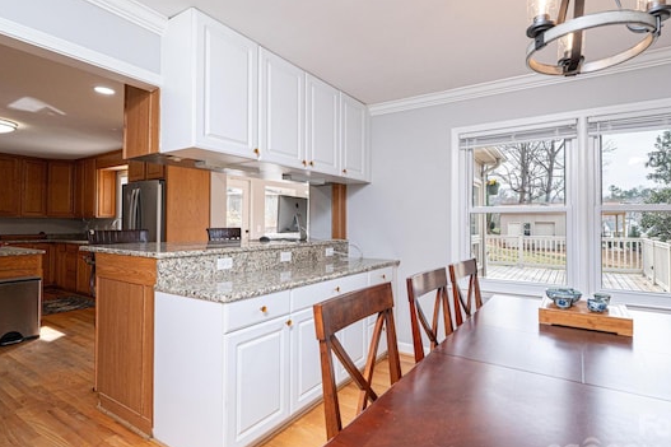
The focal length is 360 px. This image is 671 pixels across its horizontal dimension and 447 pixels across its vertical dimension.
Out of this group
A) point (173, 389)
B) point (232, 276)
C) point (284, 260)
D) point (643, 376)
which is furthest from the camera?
point (284, 260)

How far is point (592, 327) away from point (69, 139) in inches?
245

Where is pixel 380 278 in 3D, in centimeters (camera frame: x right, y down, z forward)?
(40, 47, 311)

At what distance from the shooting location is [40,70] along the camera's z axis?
297 cm

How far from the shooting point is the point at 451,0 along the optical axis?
183 centimetres

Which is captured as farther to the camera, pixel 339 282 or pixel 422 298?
pixel 422 298

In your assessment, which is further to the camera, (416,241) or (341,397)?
(416,241)

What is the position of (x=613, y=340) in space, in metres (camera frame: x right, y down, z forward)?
(1.10, 0.46, 1.35)

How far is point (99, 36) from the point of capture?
188 centimetres

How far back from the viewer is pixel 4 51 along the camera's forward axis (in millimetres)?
2649

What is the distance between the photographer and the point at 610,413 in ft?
2.71

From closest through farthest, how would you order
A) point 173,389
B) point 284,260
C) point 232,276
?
1. point 173,389
2. point 232,276
3. point 284,260

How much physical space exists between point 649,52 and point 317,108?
2.36m

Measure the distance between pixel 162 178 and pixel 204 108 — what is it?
2.21 m

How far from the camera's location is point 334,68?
8.92 feet

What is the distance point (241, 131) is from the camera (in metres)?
2.26

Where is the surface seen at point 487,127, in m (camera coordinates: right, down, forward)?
(1.28, -0.81, 2.91)

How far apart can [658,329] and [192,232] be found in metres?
4.02

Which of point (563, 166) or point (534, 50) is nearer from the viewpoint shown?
point (534, 50)

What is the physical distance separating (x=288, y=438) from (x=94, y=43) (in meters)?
2.33

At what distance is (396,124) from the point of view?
11.2 feet

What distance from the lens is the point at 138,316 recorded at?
7.02 ft

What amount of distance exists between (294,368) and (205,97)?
167 cm
